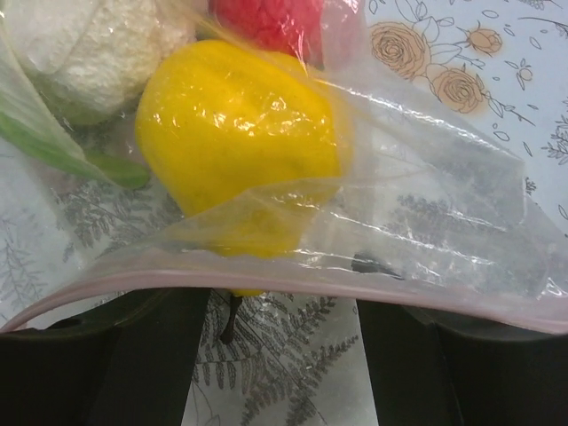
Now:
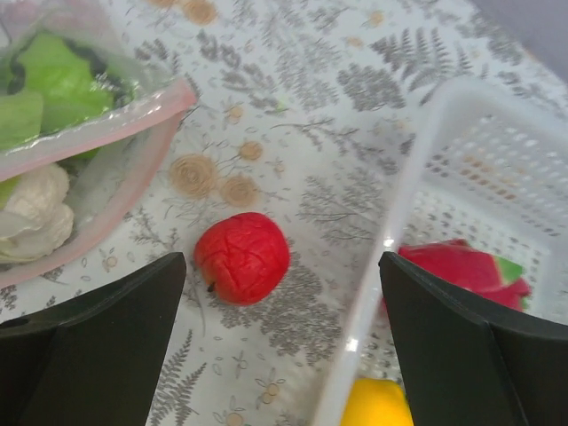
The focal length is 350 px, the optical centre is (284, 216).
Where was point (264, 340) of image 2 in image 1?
hidden
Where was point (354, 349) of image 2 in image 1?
out of view
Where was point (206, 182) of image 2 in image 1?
[412, 64]
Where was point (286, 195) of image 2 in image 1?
[530, 115]
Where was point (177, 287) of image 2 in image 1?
on the gripper
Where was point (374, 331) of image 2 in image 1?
out of view
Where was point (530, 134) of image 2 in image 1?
out of view
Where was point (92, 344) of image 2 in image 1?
on the gripper
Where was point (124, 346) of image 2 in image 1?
on the gripper
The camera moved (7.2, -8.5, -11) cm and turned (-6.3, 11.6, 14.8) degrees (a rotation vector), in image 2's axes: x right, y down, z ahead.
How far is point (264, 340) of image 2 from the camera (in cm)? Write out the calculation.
In image 1: hidden, so can't triangulate
Estimated depth ≈ 28.5 cm
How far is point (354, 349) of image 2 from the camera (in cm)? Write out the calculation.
In image 1: out of view, so can't triangulate
Estimated depth ≈ 22.4 cm
